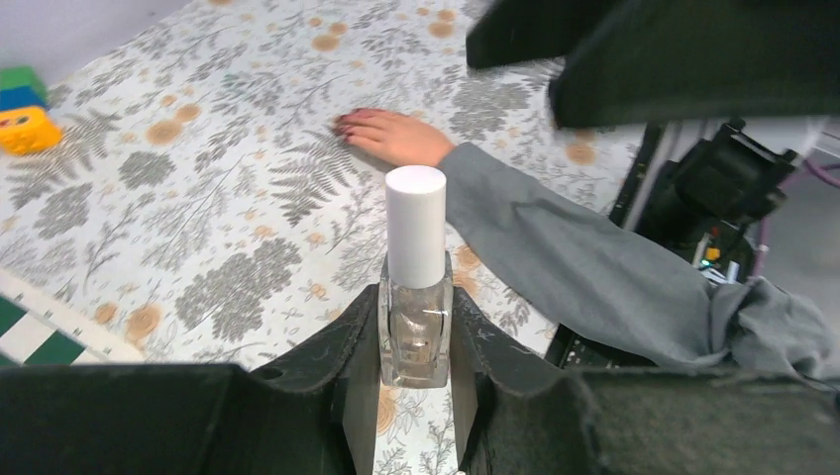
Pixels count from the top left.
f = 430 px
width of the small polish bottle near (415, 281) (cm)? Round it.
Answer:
Probably around 2 centimeters.
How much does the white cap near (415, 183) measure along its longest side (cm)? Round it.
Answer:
My estimate is 3 centimeters.
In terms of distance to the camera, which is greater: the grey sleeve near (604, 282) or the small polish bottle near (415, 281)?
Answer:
I think the grey sleeve.
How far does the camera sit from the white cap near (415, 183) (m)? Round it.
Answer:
I'd say 0.10 meters.
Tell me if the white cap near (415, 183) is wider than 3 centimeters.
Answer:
No.
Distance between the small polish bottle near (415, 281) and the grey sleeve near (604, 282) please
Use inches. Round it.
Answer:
Just about 14 inches.
